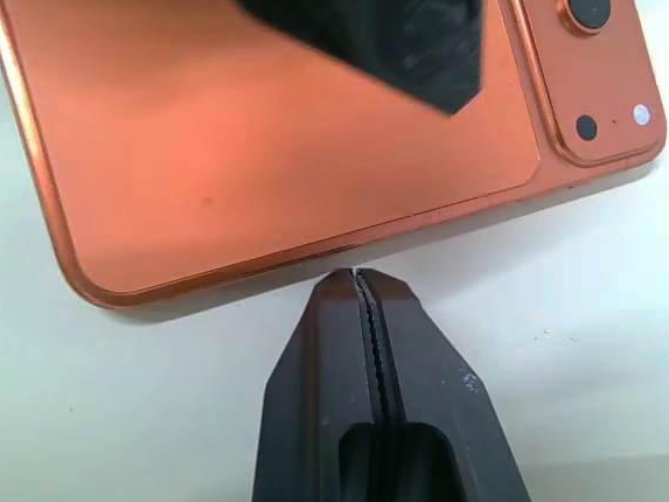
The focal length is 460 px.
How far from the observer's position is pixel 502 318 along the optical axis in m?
0.12

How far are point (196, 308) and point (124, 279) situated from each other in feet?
0.05

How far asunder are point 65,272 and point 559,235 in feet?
0.39

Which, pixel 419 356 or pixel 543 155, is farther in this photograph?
pixel 543 155

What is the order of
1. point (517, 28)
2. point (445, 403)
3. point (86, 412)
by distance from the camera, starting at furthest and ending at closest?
1. point (517, 28)
2. point (86, 412)
3. point (445, 403)

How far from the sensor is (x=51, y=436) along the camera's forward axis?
88 millimetres

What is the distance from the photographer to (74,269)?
9.0 cm

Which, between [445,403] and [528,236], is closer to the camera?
[445,403]

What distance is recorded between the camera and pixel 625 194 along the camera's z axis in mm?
133

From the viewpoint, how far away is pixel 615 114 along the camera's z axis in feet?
0.43

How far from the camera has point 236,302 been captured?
0.10 metres

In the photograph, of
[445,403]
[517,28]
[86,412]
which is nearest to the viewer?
[445,403]

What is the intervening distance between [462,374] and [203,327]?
0.05 m

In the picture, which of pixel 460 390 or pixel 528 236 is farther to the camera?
pixel 528 236

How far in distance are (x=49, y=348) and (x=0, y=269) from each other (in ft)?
0.06

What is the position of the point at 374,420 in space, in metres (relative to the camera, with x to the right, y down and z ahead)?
(0.005, 0.022, 0.059)

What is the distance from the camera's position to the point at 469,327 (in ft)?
0.37

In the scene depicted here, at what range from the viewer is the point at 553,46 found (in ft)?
0.41

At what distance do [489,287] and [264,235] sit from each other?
0.190 feet

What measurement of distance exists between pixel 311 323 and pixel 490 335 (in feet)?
0.19

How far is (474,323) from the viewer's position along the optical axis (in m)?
0.11

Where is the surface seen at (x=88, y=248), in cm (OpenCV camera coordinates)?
(-4.9, -0.1, 9.0)

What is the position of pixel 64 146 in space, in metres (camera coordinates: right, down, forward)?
(-0.054, -0.021, 0.089)
